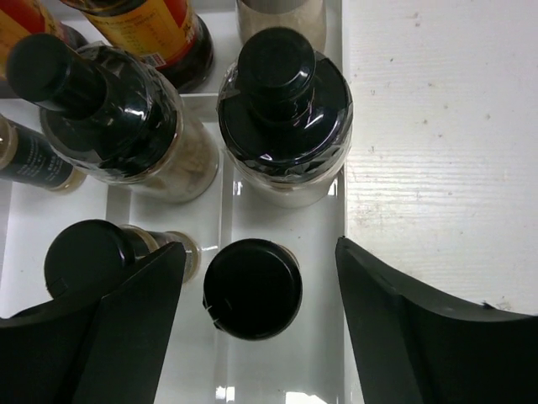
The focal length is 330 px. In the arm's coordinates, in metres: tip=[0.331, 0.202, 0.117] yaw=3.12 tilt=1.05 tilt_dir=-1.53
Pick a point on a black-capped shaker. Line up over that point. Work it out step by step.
Black-capped shaker: at (251, 289)
Going straight down, the gripper lands at: (259, 247)
Gap right in the picture ≈ -0.002 m
Gap up in the picture ≈ -0.017 m
Picture right, in the arm's axes = (cos(yaw), sin(yaw)) = (cos(3.12), sin(3.12)) = (-1.000, 0.022)
Picture up, in the arm's axes = (-sin(yaw), cos(yaw)) = (-0.022, -1.000)
Move = gap right × picture right + gap up × picture up = -0.002 × (-1.000, 0.022) + (-0.017) × (-0.022, -1.000) = (0.002, 0.017) m
Goal = tip + move = (0.331, 0.202) + (0.002, 0.017) = (0.333, 0.219) m
Length of the move = √(0.002² + 0.017²) = 0.017 m
Lined up already (within 0.02 m)? 0.017 < 0.02, so yes
